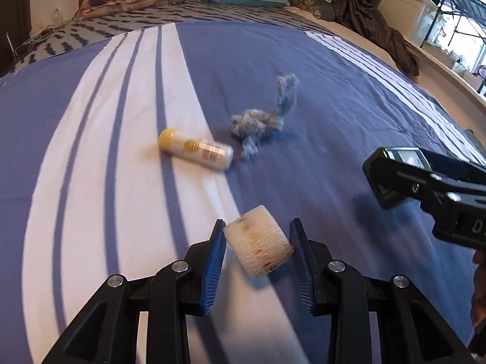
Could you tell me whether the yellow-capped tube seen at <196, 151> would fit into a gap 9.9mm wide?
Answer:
No.
